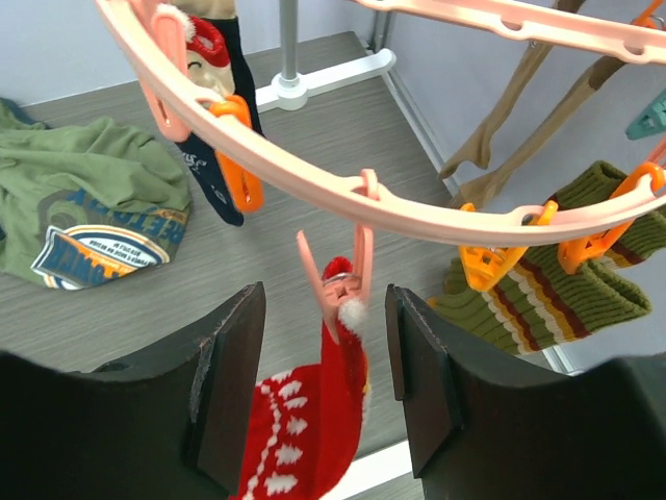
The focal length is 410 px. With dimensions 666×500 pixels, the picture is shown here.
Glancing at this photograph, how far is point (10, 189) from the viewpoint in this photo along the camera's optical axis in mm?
482

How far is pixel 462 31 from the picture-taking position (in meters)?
0.54

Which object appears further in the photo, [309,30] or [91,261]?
[309,30]

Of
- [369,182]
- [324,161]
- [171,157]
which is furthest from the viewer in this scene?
[324,161]

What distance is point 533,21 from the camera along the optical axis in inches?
7.54

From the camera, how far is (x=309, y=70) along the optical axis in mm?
680

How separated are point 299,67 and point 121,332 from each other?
0.49 meters

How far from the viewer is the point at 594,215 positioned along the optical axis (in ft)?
0.50

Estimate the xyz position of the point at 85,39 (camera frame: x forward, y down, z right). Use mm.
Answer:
(567, -296, -350)

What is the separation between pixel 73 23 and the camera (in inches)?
21.43

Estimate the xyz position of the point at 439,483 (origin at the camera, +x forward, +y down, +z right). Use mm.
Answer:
(87, 50, 23)

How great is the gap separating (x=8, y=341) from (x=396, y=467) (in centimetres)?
46.7

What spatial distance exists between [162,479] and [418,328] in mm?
67

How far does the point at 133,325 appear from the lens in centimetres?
49.0

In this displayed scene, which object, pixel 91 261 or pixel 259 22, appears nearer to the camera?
pixel 91 261

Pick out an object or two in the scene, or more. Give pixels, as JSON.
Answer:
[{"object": "pink clip", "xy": [349, 277]}]

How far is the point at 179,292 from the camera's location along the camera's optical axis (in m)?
0.51

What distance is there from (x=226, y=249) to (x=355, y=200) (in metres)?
0.43
